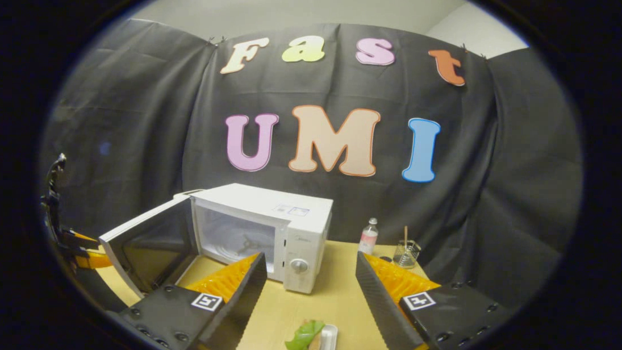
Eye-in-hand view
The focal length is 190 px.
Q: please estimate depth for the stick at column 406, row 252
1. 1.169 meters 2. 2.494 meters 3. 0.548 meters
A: 3
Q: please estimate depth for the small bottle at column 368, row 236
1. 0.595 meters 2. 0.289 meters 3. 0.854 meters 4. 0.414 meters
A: 1
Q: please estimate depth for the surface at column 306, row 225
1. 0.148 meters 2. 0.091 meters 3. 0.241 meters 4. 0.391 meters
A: 4
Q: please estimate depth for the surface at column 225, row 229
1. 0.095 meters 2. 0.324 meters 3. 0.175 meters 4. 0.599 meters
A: 4
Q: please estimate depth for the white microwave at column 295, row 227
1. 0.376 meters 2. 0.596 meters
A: 1
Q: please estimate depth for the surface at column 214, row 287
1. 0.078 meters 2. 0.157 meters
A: 1
